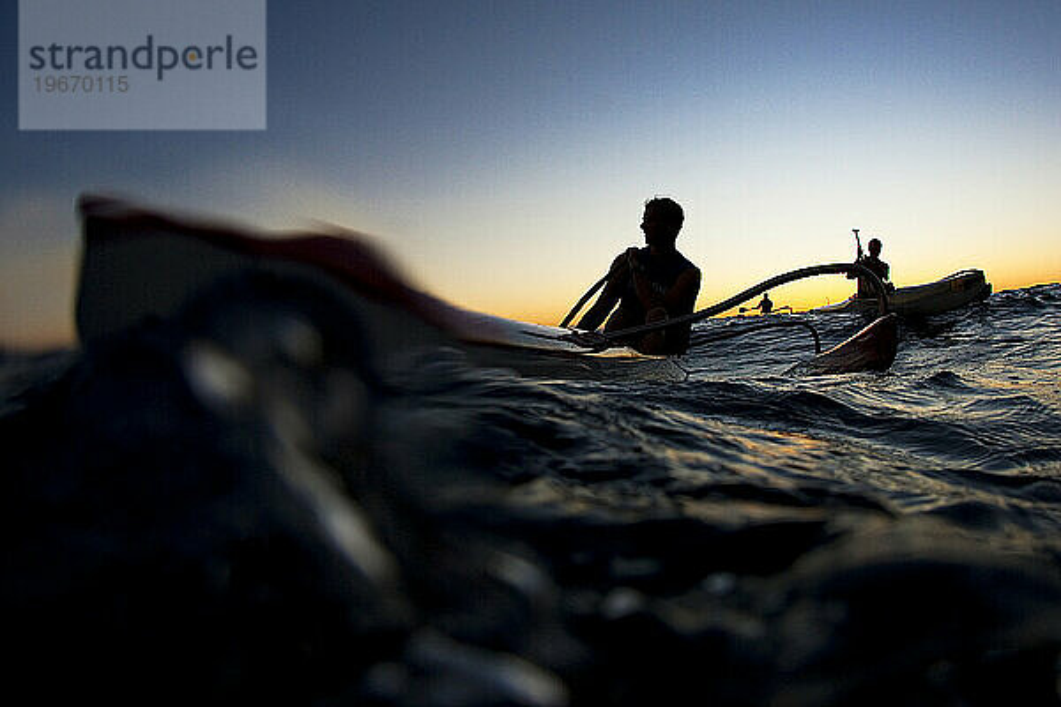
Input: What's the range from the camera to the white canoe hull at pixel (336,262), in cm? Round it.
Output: It's about 221 centimetres away.
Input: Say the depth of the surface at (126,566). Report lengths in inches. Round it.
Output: About 68 inches from the camera.
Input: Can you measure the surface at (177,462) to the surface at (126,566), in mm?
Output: Roughly 290 millimetres in a straight line.
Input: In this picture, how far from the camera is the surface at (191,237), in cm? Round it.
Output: Roughly 212 centimetres.
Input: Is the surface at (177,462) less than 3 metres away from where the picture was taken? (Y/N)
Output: Y.
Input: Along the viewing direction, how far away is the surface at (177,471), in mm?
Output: It's 1771 millimetres away.
